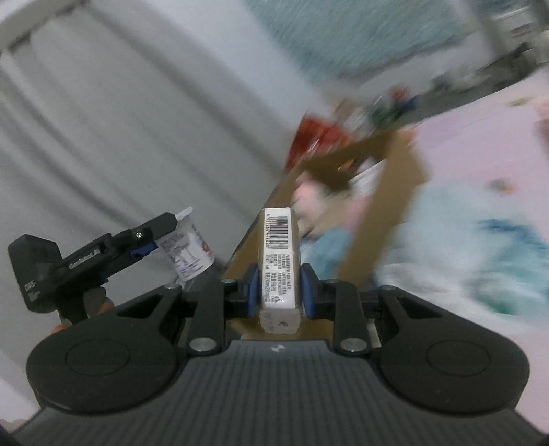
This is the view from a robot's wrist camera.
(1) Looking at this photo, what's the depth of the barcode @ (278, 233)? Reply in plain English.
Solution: The barcode @ (278, 233) sits 141 mm from the camera.
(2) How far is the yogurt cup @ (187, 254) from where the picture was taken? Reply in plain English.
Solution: The camera is separated from the yogurt cup @ (187, 254) by 288 mm.
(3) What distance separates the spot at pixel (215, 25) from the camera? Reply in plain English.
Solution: Along the camera's viewing axis, the spot at pixel (215, 25) is 1421 mm out.
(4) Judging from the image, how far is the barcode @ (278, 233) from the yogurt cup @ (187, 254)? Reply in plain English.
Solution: The distance separating the barcode @ (278, 233) and the yogurt cup @ (187, 254) is roughly 186 mm.
